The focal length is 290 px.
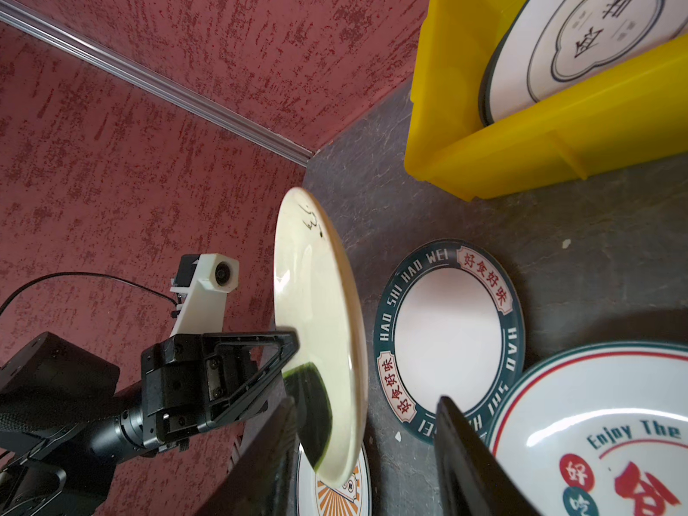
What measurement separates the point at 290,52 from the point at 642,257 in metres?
0.57

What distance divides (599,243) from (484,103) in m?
0.17

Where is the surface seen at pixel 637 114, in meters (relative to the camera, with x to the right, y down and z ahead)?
(0.157, -0.072, 0.143)

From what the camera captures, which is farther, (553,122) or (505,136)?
(505,136)

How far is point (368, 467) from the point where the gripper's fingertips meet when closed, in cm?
30.2

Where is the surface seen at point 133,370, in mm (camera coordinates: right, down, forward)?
(-457, 230, 665)

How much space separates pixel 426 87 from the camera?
26.1 cm

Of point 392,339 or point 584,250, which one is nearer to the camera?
point 584,250

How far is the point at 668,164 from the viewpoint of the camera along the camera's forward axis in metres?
0.17

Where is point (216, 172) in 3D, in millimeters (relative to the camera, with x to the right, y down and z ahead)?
(-327, -206, 763)

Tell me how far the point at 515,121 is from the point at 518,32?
0.18 metres

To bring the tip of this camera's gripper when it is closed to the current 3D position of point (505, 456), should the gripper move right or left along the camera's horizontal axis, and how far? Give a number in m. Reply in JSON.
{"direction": "right", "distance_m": 0.108}

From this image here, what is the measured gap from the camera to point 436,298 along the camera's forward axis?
12.01 inches

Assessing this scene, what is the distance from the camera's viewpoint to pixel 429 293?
1.029ft

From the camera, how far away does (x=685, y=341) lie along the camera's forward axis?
151mm

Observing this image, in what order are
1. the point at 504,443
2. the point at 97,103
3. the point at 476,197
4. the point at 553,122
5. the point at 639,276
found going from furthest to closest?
1. the point at 97,103
2. the point at 476,197
3. the point at 504,443
4. the point at 639,276
5. the point at 553,122

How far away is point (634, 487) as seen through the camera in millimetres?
152

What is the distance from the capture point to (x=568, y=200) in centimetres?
22.0

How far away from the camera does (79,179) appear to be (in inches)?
24.83

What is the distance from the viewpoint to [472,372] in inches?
9.79

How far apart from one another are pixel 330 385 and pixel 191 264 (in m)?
0.18

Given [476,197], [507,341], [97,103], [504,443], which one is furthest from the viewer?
[97,103]

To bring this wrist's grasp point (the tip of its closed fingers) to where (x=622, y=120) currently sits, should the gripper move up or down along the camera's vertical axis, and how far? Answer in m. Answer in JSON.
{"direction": "up", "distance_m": 0.120}

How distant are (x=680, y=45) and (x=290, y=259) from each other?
23.3 centimetres

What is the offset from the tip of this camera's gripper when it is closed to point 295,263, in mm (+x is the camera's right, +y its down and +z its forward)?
(-43, -45, 130)

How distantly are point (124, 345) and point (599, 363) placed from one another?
2.646 ft

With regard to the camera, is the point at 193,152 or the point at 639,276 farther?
the point at 193,152
